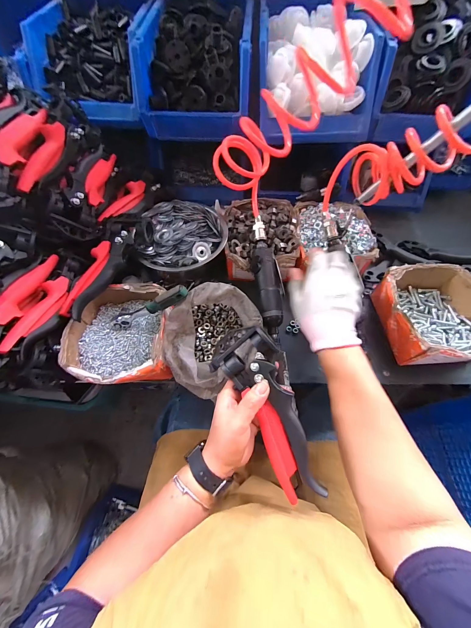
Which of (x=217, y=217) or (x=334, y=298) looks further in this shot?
(x=217, y=217)

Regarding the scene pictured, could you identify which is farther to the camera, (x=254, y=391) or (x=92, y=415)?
(x=92, y=415)

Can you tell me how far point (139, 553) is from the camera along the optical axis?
0.263 metres

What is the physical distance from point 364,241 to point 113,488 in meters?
0.979

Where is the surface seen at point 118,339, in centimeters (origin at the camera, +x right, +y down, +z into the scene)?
(-19.3, 4.1, 39.7)

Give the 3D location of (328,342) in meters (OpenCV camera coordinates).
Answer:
(0.123, 0.038, 0.321)

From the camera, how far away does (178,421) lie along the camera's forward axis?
0.483 metres

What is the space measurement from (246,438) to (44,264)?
398mm

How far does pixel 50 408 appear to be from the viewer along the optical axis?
885mm

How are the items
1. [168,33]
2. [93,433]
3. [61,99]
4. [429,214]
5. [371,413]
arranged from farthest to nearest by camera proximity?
[93,433], [429,214], [168,33], [61,99], [371,413]

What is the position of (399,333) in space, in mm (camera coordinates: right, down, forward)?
(268, 31, 396)

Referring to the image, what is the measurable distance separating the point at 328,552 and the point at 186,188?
2.071 ft

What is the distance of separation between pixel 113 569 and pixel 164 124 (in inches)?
26.07

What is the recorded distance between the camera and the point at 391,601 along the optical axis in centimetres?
19.5

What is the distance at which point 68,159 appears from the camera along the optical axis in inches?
16.31

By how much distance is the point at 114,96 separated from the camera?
476 millimetres

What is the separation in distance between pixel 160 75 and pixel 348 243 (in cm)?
46.1

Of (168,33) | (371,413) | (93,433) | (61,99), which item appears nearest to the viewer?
(371,413)

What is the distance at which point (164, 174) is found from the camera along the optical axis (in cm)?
55.1

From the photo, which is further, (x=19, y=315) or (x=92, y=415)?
(x=92, y=415)

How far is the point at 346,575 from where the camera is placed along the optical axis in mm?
210

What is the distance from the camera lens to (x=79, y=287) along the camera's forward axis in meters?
0.380

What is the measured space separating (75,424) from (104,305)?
0.759 m
